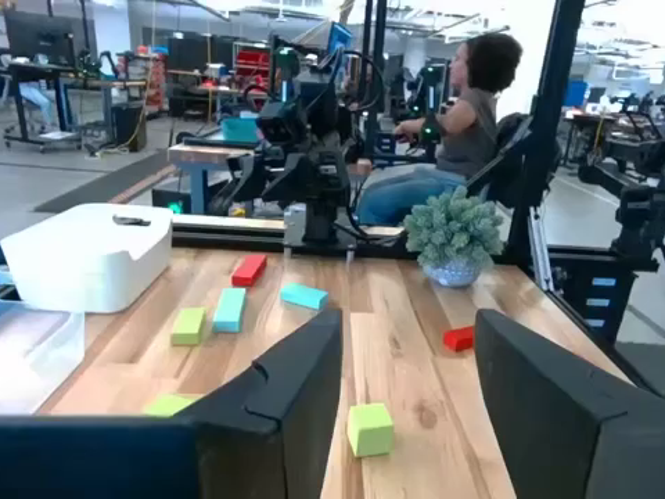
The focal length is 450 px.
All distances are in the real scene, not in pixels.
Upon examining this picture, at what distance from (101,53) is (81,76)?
34.4 centimetres

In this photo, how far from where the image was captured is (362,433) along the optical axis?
1.160 ft

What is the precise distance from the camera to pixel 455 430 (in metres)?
0.391

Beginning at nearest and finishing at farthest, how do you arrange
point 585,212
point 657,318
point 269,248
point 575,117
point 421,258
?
point 421,258, point 269,248, point 657,318, point 585,212, point 575,117

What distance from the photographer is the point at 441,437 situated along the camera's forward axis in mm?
383

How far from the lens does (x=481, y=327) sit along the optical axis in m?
0.100

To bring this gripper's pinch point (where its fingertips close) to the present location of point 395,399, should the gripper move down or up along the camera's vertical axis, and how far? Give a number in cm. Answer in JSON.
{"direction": "down", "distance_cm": 12.6}

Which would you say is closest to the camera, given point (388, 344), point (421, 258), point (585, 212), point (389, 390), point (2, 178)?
point (389, 390)

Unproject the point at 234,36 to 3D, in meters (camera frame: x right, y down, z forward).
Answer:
(-0.905, -1.996, 4.319)

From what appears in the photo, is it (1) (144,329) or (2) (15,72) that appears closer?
(1) (144,329)

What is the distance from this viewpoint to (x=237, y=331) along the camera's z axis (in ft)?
1.747

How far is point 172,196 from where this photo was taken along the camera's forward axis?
2.445m

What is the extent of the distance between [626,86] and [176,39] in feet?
14.506

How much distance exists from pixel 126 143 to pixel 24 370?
492.3cm

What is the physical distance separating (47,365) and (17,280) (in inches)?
5.43

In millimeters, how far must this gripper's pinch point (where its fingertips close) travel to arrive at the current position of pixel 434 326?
474

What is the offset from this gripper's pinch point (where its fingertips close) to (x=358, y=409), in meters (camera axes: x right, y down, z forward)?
(0.001, 0.113, 0.264)

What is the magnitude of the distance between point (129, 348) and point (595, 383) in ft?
1.645

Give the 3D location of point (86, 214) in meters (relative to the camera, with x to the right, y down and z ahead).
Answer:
(-0.357, -0.051, 0.690)

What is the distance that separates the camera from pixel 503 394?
87mm

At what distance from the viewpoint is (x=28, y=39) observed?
15.226 ft

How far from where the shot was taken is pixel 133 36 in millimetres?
4498

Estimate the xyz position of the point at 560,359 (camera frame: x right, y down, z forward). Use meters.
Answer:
(0.040, 0.019, 0.075)

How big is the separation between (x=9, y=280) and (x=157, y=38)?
4.599m

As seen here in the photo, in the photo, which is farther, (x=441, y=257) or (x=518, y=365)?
(x=441, y=257)

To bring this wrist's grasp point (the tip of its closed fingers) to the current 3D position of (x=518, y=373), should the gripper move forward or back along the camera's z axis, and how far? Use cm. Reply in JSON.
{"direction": "back", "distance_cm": 2.8}

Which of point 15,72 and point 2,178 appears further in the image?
point 15,72
